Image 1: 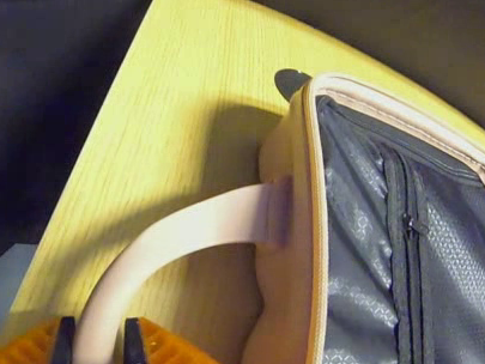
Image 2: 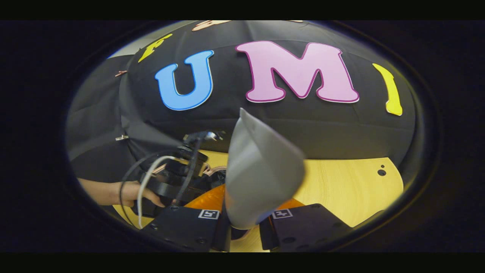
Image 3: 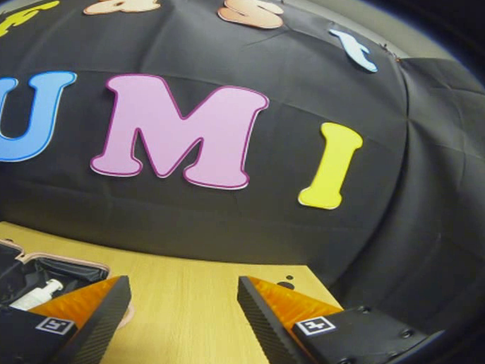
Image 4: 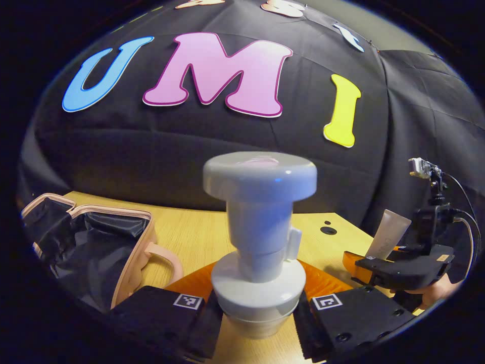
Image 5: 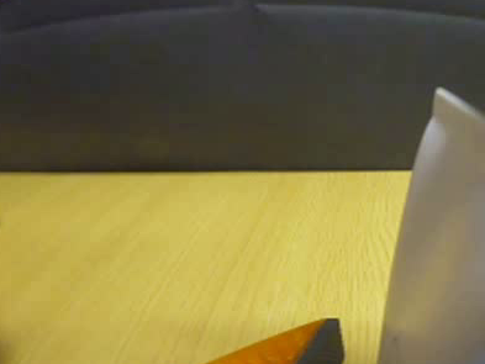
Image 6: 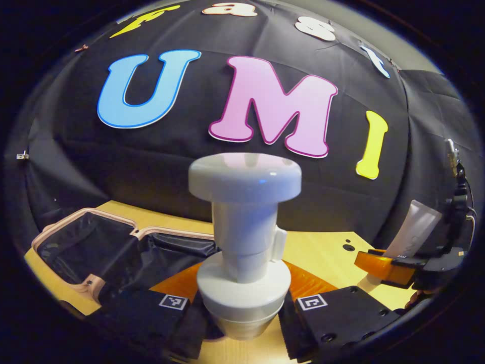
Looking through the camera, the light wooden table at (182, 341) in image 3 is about 32.2 cm away.
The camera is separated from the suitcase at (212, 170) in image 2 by 40.5 cm.
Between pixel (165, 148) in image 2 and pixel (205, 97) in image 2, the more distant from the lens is pixel (165, 148) in image 2.
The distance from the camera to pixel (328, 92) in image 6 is 38.9 cm.
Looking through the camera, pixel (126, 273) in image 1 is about 12.4 cm away.
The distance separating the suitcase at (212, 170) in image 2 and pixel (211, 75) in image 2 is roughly 38.9 cm.
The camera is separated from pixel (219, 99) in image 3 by 47.5 cm.
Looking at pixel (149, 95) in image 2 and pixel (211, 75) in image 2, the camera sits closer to pixel (211, 75) in image 2.
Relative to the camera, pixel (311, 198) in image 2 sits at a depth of 28.3 cm.
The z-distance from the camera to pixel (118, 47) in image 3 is 37.9 cm.
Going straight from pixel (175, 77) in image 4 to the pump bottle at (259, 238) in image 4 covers 44.1 cm.
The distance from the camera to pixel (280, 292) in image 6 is 6.9 cm.
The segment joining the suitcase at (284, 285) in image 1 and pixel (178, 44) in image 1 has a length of 21.0 cm.
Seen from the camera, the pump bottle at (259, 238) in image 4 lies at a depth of 6.0 cm.
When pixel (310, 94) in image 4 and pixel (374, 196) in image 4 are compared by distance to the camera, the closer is pixel (310, 94) in image 4.
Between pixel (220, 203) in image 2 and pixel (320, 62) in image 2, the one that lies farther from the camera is pixel (320, 62) in image 2.
